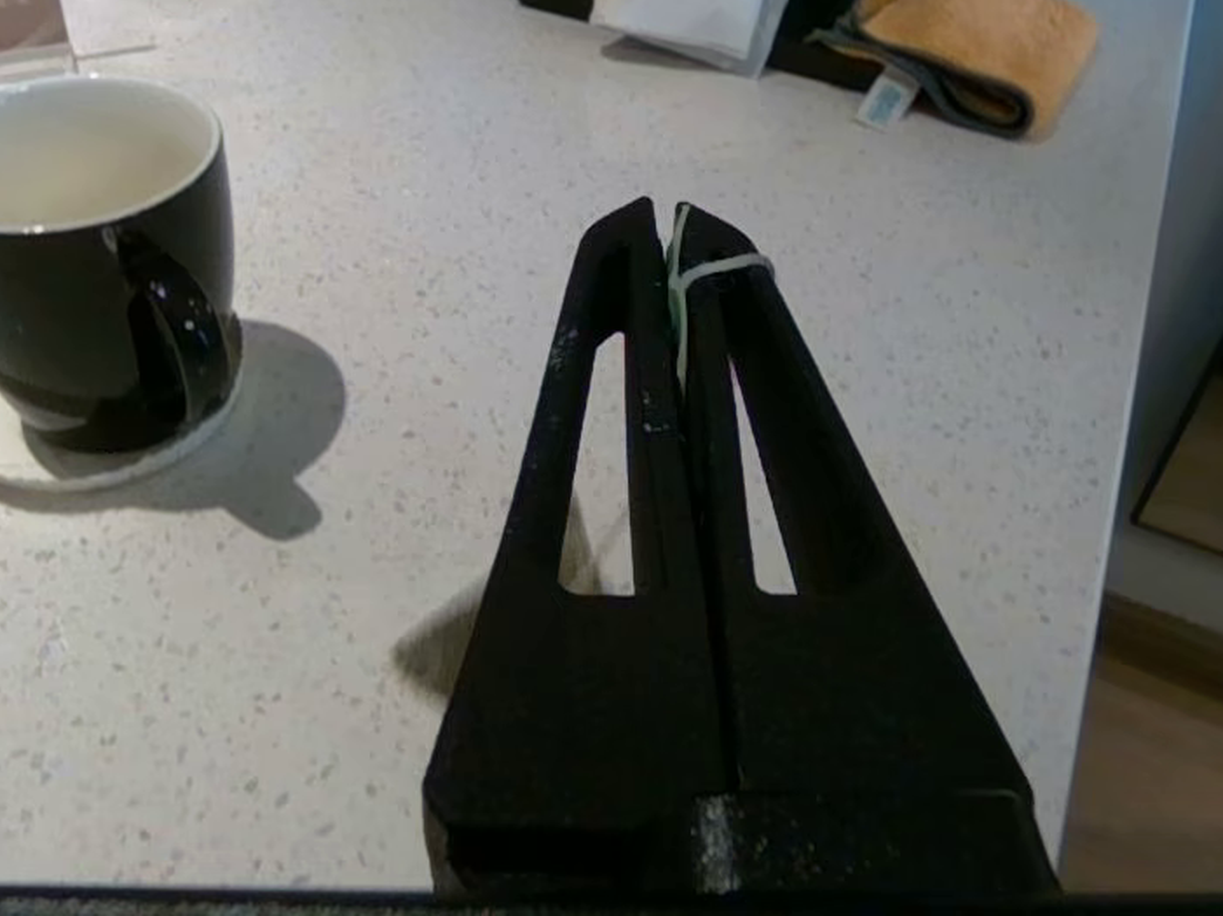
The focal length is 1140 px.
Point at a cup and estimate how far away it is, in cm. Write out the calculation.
Position in the image: (56, 180)
Edges: (48, 79), (88, 450)
Span in pixels = sqrt((88 - 48)^2 + (450 - 79)^2) = 373 px
Real span: about 11.7 cm
Distance = focal length * real span / span in pixels = 1140 * 11.7 / 373 = 35.8 cm
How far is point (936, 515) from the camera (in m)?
0.362
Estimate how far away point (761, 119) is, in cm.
56.1
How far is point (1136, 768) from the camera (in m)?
1.154
